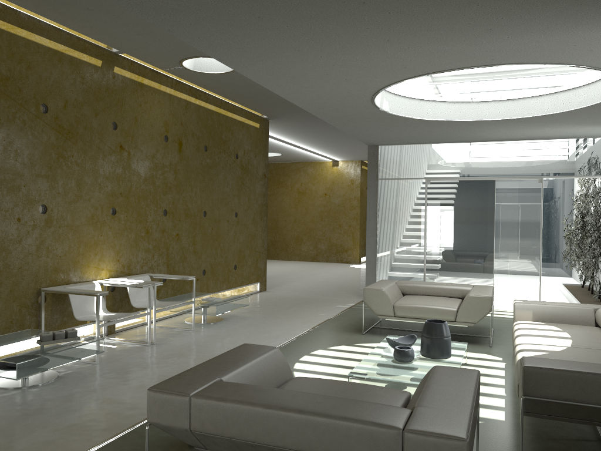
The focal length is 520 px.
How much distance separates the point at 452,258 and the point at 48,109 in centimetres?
627

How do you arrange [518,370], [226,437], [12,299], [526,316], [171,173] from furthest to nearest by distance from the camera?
[171,173], [526,316], [12,299], [518,370], [226,437]

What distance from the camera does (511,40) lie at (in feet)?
12.3

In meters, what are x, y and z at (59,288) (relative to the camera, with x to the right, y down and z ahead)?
(-2.39, 0.62, 5.16)

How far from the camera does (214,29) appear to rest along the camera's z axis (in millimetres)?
3610

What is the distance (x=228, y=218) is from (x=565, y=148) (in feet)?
17.7

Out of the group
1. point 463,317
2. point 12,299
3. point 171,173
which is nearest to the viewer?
point 12,299

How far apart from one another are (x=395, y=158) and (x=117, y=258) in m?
4.93

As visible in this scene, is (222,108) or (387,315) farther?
(222,108)

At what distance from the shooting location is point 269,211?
17.7m

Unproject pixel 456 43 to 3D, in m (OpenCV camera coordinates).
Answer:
(1.14, -1.34, 3.82)

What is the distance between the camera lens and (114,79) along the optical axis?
609 cm

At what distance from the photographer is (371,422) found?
210 cm

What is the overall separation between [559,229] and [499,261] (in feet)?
20.8

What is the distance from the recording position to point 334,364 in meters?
5.01

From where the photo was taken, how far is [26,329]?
4.95 meters

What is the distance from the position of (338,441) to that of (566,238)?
9.03 m

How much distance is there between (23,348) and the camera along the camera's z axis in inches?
167

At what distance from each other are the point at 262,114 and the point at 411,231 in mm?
3411

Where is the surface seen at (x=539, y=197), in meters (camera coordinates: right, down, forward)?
(3.71, -0.43, 8.08)

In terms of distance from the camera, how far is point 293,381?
3.11 meters

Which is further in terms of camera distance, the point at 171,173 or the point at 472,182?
the point at 472,182

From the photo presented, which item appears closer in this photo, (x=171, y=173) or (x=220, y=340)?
(x=220, y=340)
